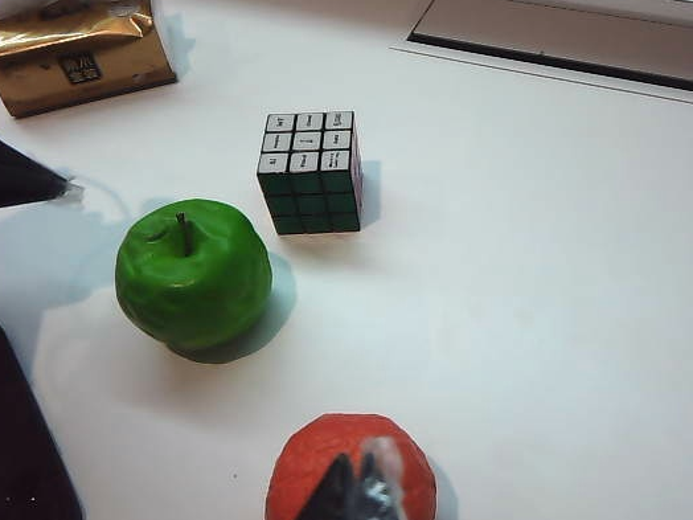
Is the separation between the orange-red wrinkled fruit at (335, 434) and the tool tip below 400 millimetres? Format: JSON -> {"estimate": true}
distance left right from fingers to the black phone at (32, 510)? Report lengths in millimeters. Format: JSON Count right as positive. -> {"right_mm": -178}
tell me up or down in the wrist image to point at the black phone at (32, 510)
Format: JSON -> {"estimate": "down"}
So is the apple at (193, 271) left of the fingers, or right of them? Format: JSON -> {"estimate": "left"}
